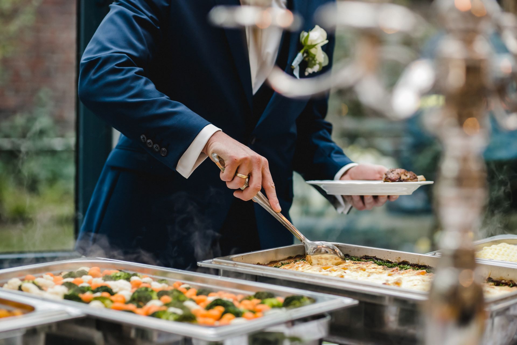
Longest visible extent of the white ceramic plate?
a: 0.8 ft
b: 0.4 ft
a
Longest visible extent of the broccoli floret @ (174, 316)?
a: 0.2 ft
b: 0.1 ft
a
